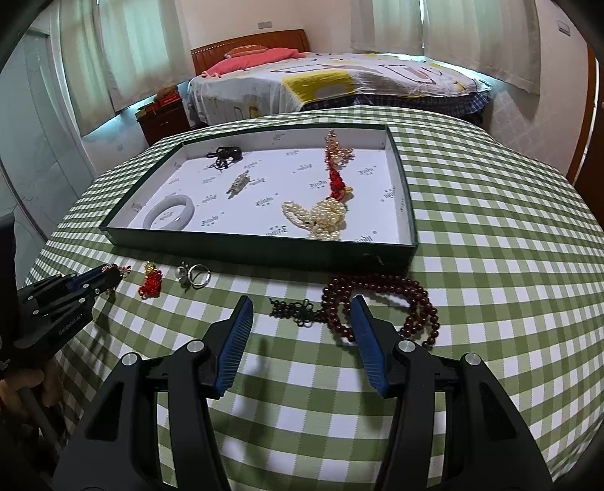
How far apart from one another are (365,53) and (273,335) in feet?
7.606

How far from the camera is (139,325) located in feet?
0.500

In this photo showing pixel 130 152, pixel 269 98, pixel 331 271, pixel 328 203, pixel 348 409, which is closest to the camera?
pixel 348 409

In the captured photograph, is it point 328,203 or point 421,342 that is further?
point 328,203

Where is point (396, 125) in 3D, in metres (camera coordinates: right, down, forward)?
(0.156, -0.194, 0.327)

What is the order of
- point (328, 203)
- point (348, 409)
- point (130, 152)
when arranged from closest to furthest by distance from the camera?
point (348, 409)
point (328, 203)
point (130, 152)

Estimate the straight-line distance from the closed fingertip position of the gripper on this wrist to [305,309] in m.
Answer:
0.022

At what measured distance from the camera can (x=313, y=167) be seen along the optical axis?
26.8 centimetres

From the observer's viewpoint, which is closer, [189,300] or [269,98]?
[189,300]

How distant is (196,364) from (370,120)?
1.345 ft

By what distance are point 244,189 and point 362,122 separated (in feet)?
0.783

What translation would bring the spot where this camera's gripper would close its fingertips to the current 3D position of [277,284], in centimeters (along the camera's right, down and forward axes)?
(-1.9, -0.7, 3.8)

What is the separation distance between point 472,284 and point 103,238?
435 millimetres

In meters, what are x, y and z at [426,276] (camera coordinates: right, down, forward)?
(0.091, 0.025, 0.154)

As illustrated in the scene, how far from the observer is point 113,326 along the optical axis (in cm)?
15.2

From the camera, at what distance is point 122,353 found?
134mm

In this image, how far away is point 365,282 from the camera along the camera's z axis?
14.9 cm

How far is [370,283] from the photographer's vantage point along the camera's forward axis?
14.7 centimetres

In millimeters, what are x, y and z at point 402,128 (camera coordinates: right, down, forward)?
(162, -186, 321)

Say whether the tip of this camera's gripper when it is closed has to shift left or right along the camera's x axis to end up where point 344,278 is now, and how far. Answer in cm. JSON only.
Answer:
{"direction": "right", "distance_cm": 2.7}

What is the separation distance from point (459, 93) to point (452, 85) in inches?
2.58

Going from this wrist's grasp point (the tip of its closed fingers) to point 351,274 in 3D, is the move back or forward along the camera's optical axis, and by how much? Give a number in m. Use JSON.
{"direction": "forward", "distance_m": 0.029}

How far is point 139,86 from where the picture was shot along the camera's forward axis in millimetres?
1452

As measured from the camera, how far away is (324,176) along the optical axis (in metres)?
0.252

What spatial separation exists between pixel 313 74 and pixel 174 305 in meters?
0.639

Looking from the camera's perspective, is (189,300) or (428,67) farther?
(428,67)

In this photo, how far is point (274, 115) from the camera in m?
0.485
